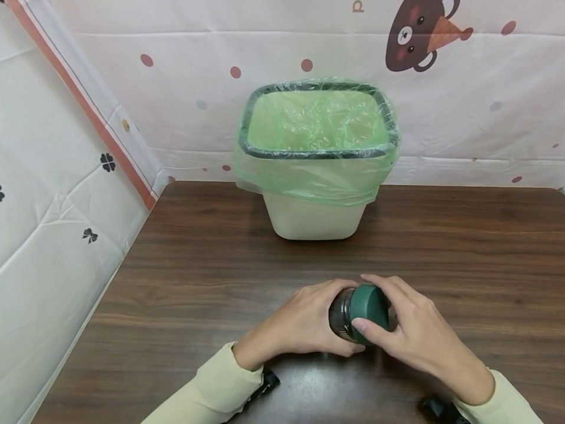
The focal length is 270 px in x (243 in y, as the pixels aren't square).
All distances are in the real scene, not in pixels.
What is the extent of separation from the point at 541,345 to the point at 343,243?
36.5cm

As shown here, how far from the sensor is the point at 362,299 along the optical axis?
1.127ft

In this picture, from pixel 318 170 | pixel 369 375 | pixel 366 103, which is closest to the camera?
pixel 318 170

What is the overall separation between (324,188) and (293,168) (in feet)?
0.201

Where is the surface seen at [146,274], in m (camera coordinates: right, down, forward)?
(-0.266, 0.136, 0.562)

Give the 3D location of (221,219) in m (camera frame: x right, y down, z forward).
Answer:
(-0.139, 0.019, 0.643)

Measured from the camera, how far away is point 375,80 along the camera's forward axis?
462 mm

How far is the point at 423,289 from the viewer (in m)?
0.483

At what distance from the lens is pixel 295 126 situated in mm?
506

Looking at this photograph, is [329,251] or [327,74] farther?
[329,251]

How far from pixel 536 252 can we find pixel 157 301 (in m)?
0.744

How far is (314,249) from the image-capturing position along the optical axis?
56.2 centimetres

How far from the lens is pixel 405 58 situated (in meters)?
0.427

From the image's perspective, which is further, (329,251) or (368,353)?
(329,251)

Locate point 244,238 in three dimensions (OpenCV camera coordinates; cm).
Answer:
(-8.1, 6.4, 60.0)

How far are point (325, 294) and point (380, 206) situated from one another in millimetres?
331

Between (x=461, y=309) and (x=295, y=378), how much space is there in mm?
308

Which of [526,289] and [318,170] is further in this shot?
[526,289]

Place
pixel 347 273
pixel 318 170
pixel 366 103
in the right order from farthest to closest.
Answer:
pixel 347 273
pixel 366 103
pixel 318 170

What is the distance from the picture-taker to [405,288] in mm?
345

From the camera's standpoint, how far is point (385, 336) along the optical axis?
0.997ft

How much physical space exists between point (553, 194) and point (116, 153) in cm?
98.6

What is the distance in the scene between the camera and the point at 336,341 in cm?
34.6
